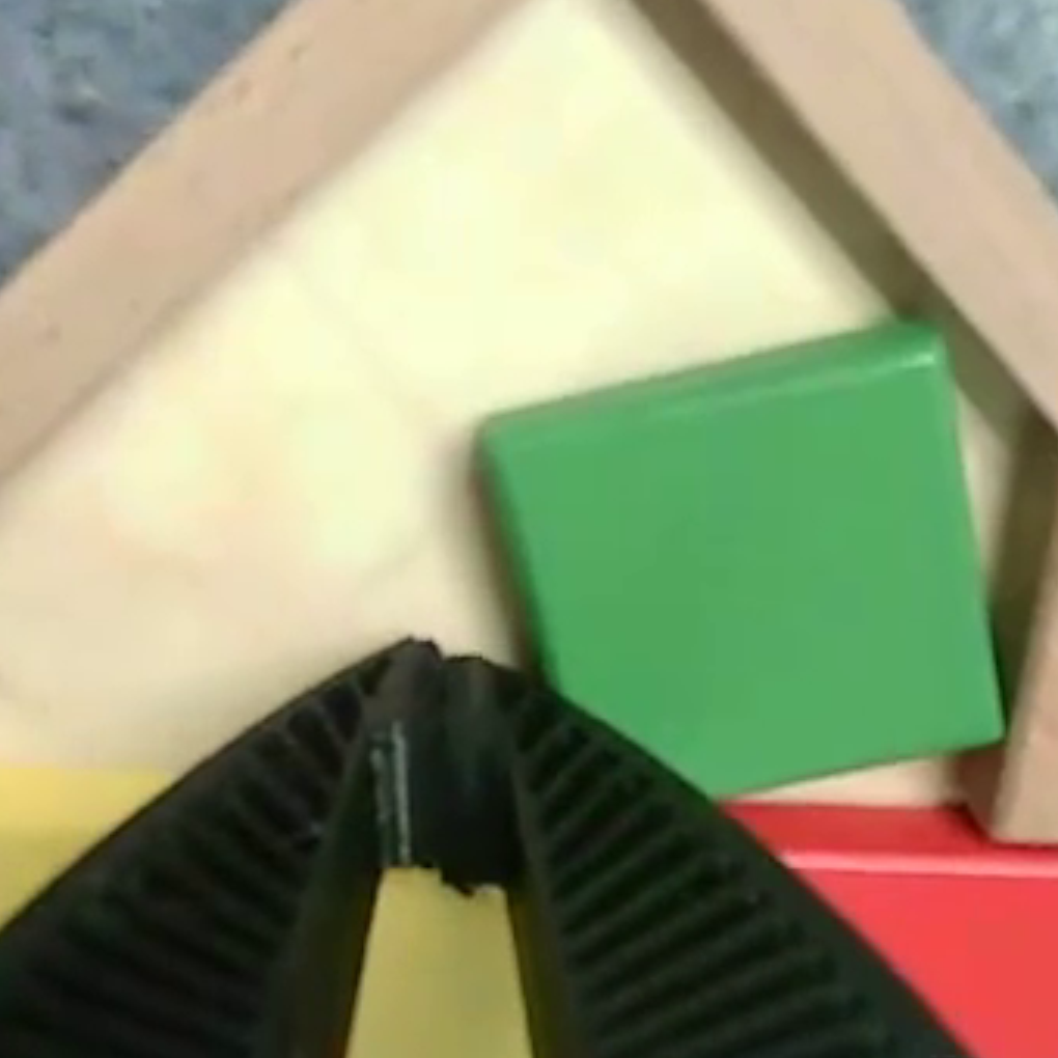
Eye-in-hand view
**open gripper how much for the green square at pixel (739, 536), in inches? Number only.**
1.3

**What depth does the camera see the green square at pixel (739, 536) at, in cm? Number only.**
10.7

